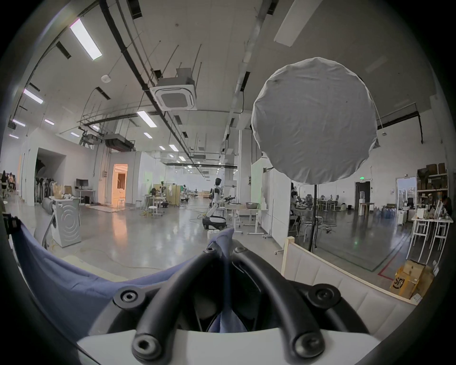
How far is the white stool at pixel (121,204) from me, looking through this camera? 520.2 centimeters
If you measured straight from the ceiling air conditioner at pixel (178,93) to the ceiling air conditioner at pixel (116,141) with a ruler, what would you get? 474.9 centimeters
